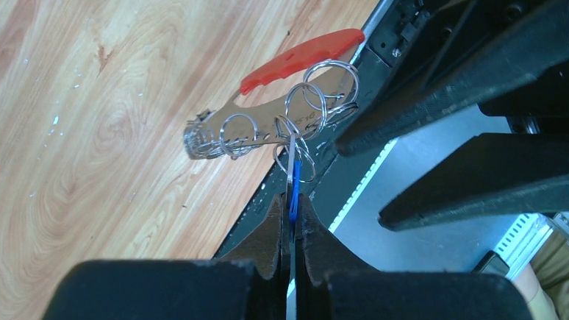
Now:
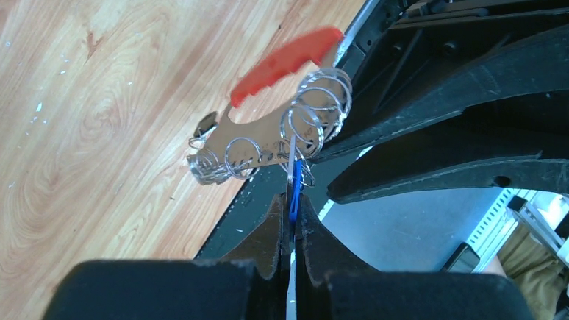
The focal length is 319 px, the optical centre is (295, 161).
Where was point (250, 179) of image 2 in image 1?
[262, 187]
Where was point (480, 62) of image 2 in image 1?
moved
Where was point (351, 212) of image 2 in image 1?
[369, 219]
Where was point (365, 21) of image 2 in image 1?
[379, 23]
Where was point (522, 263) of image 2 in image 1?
[559, 272]
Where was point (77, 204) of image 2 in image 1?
[93, 213]
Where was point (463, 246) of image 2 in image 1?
[490, 254]
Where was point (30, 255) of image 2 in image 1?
[51, 261]
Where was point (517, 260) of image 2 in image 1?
[553, 268]
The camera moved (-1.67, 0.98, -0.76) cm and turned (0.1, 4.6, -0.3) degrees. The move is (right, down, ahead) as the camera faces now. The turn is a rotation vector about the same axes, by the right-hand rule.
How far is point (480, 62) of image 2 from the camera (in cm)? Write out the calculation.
Match in image 1: it moved, so can't triangulate
Depth by eye ≈ 11.3 cm
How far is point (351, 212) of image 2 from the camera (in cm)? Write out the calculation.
Match in image 1: (369, 219)
Lens distortion: small
With the camera's turn undone = (369, 219) rotated by (-0.1, -4.6, 0.3) degrees = (342, 219)
Shift in x = 342 − 351 = -9 px, too small to triangulate
Depth by eye ≈ 47.4 cm
